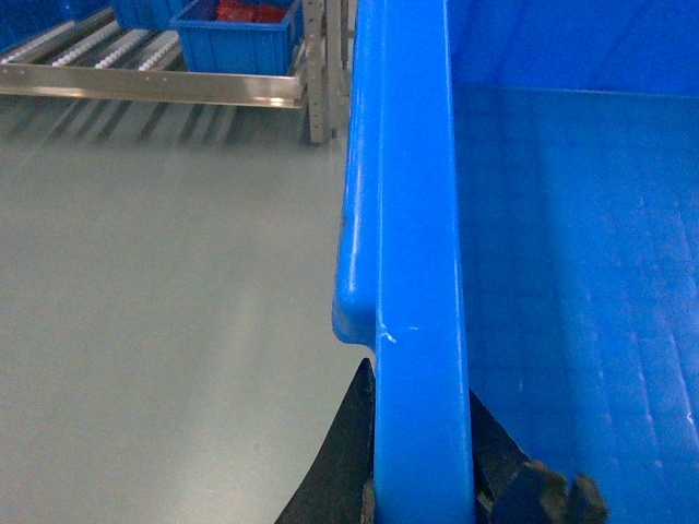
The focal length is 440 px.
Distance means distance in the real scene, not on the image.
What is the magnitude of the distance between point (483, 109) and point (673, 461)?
22.6 cm

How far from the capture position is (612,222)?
0.866 feet

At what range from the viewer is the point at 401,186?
3.20 inches

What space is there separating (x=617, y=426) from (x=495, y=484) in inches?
7.76

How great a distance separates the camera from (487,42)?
10.32 inches

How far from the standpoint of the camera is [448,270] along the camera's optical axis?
75 mm

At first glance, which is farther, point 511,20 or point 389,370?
point 511,20

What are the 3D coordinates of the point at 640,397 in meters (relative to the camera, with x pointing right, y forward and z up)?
(0.145, 0.228, -0.066)

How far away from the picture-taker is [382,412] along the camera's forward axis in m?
0.069

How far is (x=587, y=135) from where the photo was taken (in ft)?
0.934

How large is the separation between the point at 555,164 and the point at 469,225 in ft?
0.237

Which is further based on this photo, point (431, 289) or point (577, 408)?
point (577, 408)

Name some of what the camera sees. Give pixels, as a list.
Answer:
- shelf (154,82)
- smaller blue bin (241,37)

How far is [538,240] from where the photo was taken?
0.257m

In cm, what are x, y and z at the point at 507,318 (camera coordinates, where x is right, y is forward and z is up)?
(8.0, 24.1, -2.5)

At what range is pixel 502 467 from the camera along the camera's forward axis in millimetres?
66

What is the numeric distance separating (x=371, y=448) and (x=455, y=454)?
1.3 centimetres
